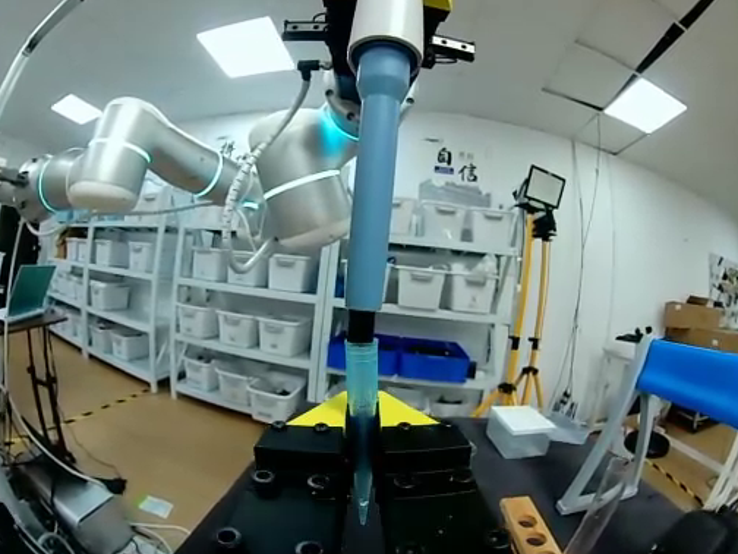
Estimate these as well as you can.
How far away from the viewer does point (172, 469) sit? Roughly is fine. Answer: Estimated at 4 feet.
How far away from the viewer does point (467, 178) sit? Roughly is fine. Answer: Estimated at 8 feet.
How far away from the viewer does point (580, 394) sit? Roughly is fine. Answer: Estimated at 7 feet.
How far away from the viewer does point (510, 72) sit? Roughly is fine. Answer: Estimated at 6 feet.
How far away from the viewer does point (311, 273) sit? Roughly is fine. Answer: Estimated at 7 feet.
